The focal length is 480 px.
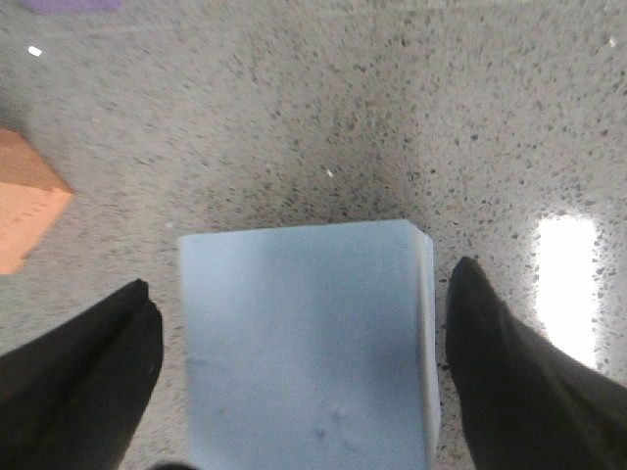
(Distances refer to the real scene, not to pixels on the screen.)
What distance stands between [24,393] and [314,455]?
0.214ft

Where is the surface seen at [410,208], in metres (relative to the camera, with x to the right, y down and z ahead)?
(0.045, -0.002, 0.223)

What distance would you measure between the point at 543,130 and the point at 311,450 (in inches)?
6.61

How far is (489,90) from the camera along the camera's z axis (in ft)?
0.716

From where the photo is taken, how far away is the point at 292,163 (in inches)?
9.53

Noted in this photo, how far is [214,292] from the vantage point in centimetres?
11.9

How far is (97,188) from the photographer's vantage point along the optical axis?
274 mm

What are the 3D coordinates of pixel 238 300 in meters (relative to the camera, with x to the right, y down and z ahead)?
(-0.018, 0.021, 0.117)

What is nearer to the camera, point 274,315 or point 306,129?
point 274,315

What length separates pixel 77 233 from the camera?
275 mm

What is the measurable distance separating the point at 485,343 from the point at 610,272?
0.441ft

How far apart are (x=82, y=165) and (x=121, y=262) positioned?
0.063 metres

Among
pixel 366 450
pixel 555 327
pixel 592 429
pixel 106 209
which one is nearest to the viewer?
pixel 592 429

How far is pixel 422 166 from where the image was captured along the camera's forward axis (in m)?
0.223

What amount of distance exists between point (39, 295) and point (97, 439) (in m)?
0.231

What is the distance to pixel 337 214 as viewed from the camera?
23.3cm

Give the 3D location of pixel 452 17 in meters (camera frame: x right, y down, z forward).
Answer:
(0.064, -0.092, 0.226)

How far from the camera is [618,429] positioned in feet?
0.211

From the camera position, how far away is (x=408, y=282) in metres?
0.106

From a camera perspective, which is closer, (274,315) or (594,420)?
(594,420)

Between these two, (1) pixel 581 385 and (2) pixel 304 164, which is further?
(2) pixel 304 164

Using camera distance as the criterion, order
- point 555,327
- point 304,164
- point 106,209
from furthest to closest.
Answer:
point 106,209 > point 304,164 > point 555,327
